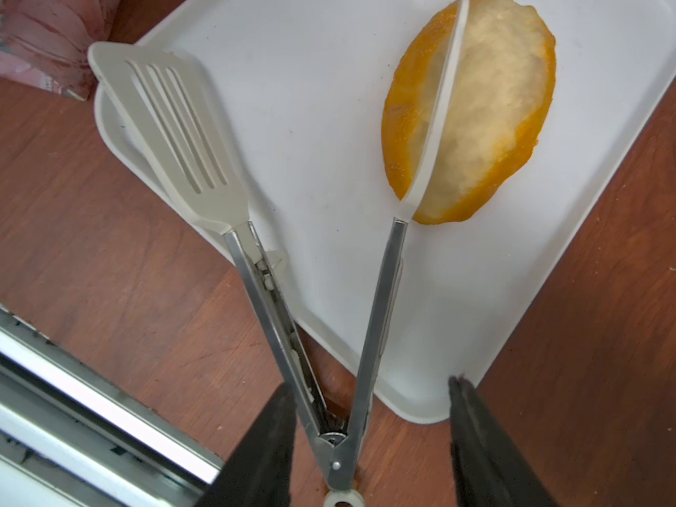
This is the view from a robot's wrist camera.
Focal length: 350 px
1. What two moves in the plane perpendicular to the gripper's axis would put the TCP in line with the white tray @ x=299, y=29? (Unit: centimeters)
left by 5.1 centimeters and up by 8.1 centimeters
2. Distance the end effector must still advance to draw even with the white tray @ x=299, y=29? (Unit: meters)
0.177 meters
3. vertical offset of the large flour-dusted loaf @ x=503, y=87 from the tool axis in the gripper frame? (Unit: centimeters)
up by 5.7 centimeters
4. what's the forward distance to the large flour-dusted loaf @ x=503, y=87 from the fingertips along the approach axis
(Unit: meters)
0.128 meters
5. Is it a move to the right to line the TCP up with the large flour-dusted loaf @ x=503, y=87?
yes
